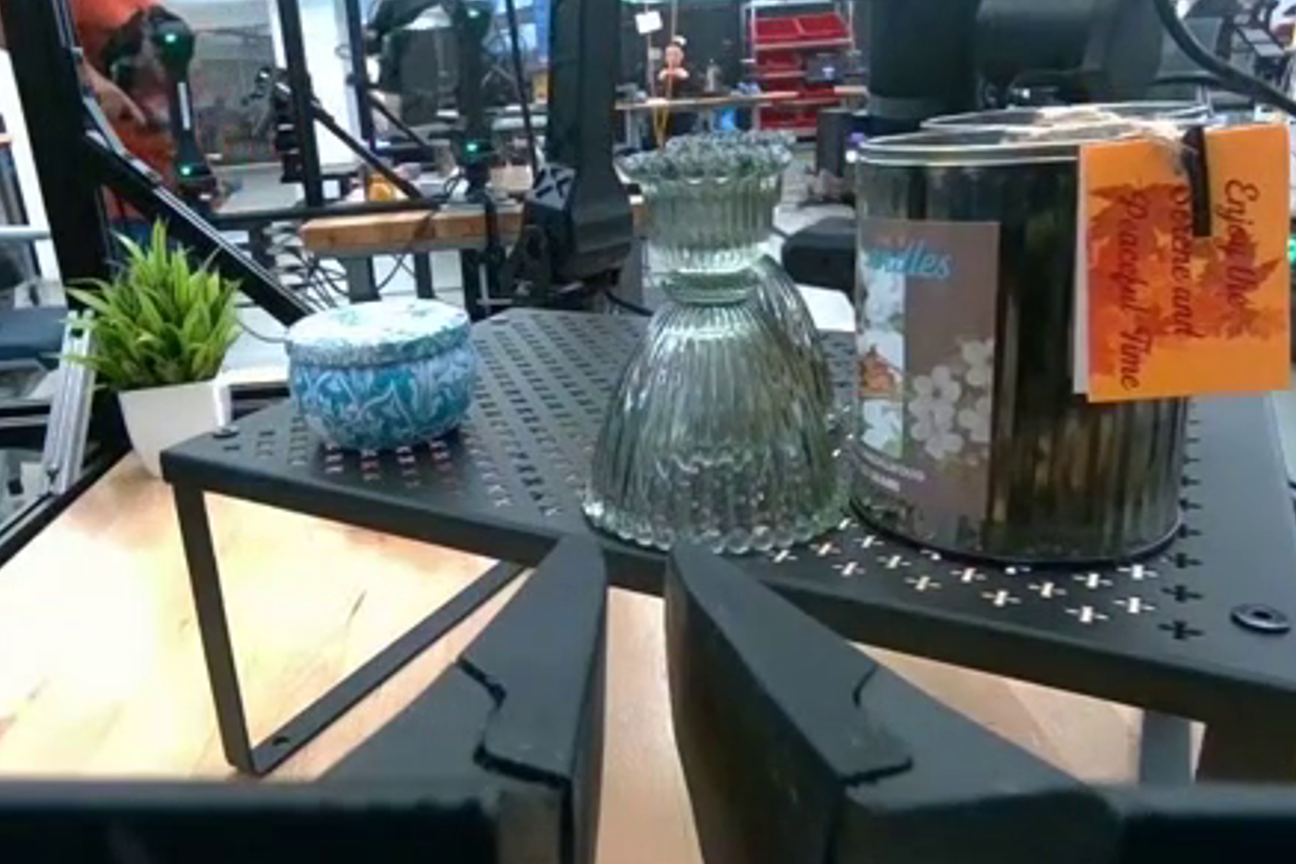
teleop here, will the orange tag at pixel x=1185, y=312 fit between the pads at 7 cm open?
yes

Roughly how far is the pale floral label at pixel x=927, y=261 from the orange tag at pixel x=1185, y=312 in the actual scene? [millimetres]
48

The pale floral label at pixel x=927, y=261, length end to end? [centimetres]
6.4

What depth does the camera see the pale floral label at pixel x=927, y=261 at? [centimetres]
20.2

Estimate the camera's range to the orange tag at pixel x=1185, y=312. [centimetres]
18.2

